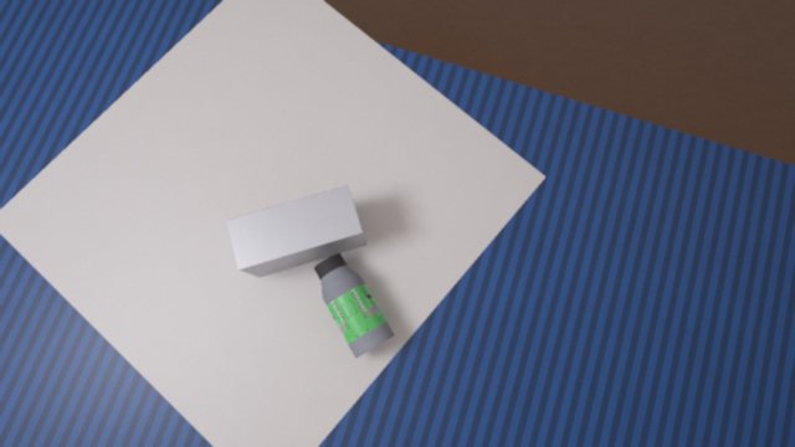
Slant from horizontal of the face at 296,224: 0 deg
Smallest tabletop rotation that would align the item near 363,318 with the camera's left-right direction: 60 deg
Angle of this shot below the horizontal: 78 deg
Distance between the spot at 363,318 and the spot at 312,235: 0.09 m
